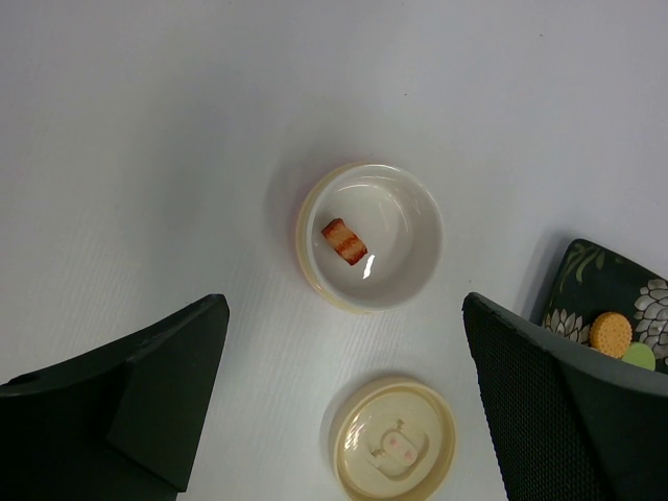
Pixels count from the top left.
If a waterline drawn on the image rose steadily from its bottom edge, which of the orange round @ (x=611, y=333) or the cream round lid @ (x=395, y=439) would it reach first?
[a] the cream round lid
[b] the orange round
[a] the cream round lid
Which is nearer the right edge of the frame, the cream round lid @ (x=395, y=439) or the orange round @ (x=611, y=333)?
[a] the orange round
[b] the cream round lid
[a] the orange round
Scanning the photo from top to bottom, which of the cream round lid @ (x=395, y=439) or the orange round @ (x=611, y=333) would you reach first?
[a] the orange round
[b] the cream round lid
[a] the orange round
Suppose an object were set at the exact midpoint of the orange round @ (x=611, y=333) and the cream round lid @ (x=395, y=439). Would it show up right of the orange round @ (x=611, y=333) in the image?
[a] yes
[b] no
[b] no
